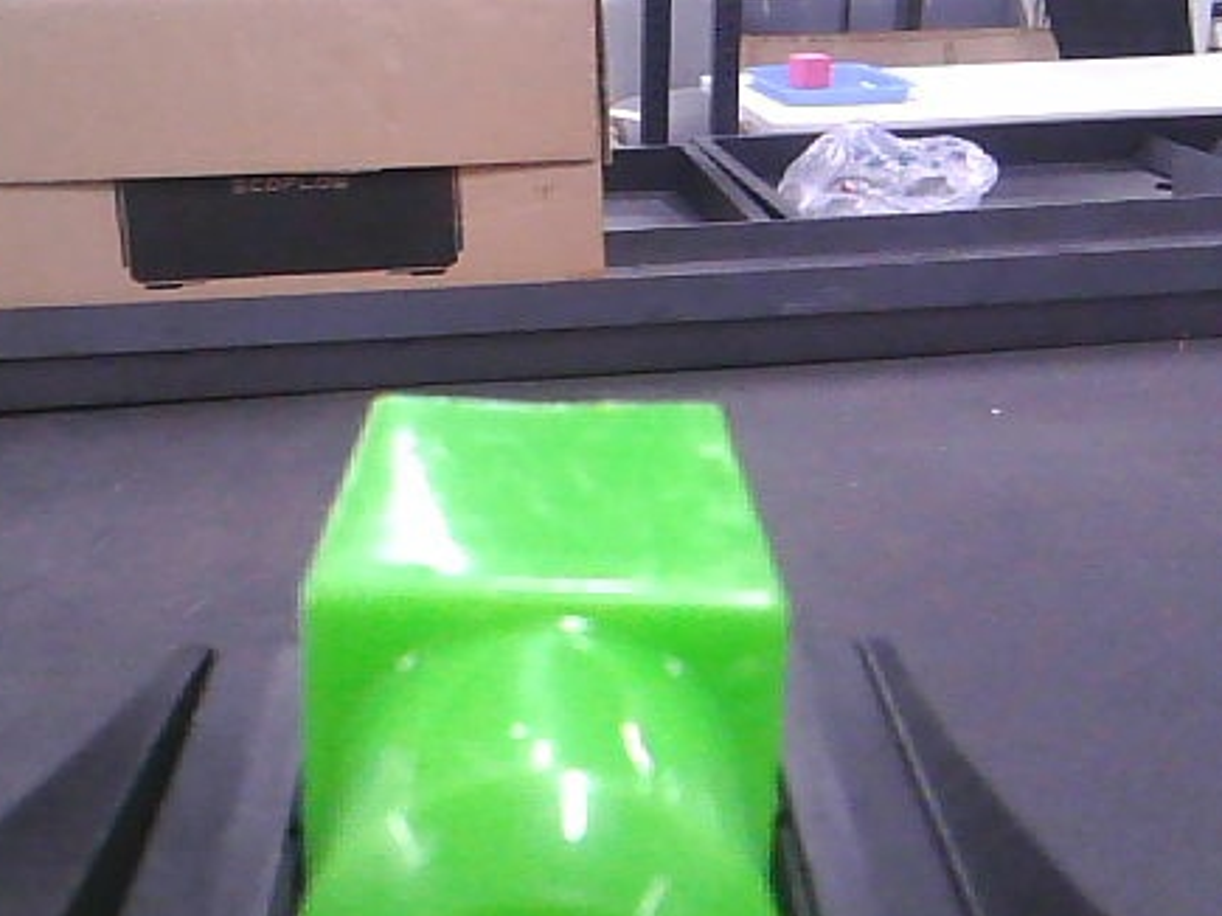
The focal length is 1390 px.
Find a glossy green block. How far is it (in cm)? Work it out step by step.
Position in the image: (543, 574)
Edges: (301, 736), (782, 736)
Apparent size = 782 - 301 = 481 px
Actual size ≈ 3.1 cm
Distance from the camera = focal length · actual size / apparent size = 1390 · 3.1 / 481 = 9.0 cm
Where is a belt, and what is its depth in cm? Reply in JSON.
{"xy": [1105, 574], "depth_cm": 74.4}
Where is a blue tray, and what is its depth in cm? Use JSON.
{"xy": [869, 85], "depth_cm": 235.5}
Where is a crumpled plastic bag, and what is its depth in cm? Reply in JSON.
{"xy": [886, 167], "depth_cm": 174.1}
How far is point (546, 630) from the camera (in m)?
0.09
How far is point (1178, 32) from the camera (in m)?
2.96
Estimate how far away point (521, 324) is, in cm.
100.4
